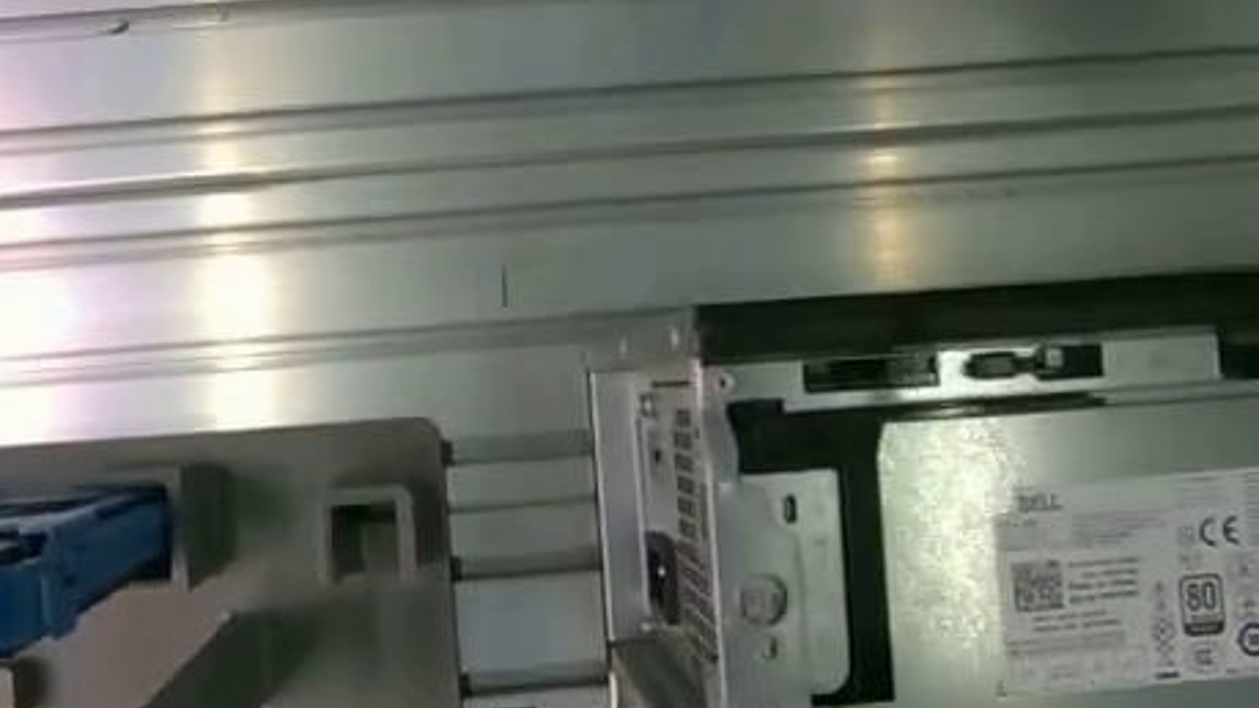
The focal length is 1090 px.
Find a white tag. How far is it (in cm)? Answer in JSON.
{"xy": [1208, 574], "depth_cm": 22.1}
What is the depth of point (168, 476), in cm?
33.1
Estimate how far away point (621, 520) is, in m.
0.364
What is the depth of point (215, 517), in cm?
36.2
